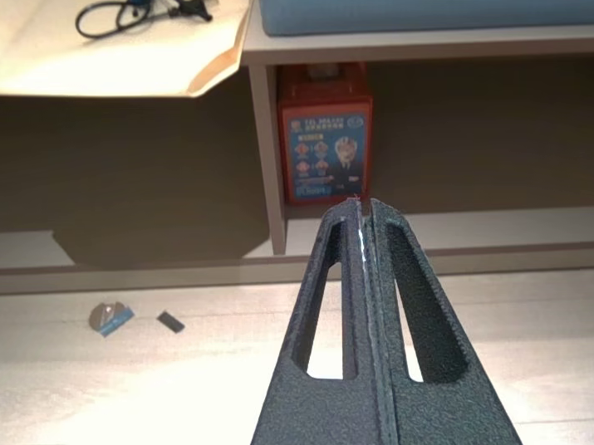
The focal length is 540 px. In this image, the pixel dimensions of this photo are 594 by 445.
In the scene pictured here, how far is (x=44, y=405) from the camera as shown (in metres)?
0.78

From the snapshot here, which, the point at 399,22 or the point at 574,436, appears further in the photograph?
the point at 574,436

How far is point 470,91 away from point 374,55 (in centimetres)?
54.4

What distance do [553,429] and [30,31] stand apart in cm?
81.7

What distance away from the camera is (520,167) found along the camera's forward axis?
3.055 feet

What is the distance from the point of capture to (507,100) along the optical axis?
1.04 meters

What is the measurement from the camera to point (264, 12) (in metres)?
0.58

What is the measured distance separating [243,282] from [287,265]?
0.274 ft

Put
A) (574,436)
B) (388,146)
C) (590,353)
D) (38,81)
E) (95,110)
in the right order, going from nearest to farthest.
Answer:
1. (38,81)
2. (574,436)
3. (590,353)
4. (388,146)
5. (95,110)

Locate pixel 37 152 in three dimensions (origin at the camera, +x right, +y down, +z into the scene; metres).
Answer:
(-0.474, -0.129, 1.016)

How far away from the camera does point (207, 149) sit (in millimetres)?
998

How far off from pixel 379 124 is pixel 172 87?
1.819 ft

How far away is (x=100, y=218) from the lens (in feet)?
2.98

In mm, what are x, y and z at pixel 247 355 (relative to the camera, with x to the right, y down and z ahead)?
(-72, 200, 813)

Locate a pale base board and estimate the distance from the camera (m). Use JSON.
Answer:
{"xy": [571, 227], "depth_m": 0.846}

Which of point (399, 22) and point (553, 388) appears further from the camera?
point (553, 388)

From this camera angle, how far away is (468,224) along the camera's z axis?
0.86 meters

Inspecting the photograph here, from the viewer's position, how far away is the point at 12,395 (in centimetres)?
79.3
